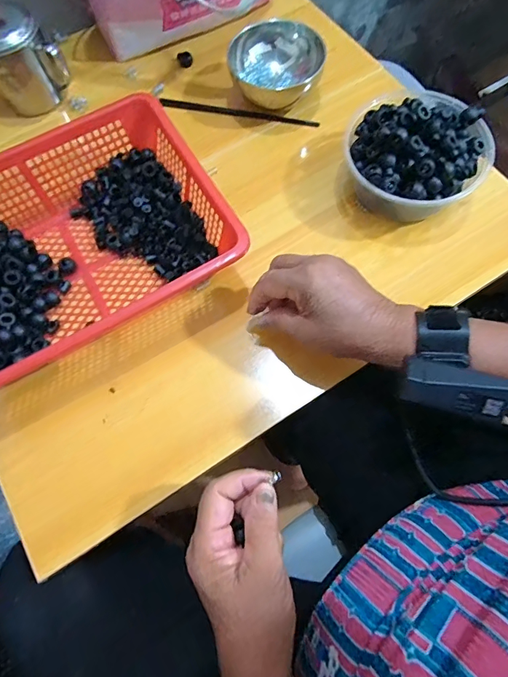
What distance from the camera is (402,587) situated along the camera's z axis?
0.274 meters

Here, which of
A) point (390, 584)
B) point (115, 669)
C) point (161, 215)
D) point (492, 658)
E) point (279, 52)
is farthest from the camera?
point (279, 52)

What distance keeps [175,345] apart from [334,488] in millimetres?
214

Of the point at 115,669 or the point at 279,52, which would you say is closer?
the point at 115,669

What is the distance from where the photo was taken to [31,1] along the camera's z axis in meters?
0.505

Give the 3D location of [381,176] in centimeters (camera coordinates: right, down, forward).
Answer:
(12.3, -15.6, 40.1)

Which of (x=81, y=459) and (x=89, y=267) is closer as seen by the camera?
(x=81, y=459)

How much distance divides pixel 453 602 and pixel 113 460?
278 millimetres

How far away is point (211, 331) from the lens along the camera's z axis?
0.416 m

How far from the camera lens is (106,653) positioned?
33.8 centimetres

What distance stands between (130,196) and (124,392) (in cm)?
20.6

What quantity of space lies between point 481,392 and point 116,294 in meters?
0.343

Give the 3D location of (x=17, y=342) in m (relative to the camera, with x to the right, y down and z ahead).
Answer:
(-0.219, 0.004, 0.385)

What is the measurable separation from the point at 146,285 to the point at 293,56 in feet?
1.039

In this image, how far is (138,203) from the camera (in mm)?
436

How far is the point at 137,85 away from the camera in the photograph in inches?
21.50

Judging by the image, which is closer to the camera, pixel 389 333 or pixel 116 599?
pixel 389 333

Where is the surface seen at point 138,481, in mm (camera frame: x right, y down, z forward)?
(-101, 125, 366)

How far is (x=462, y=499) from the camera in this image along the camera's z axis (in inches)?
12.47

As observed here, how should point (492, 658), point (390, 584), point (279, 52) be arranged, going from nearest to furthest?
point (492, 658), point (390, 584), point (279, 52)

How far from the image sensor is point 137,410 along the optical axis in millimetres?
392

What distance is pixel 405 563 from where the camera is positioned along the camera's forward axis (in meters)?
0.289

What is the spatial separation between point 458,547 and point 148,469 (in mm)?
249
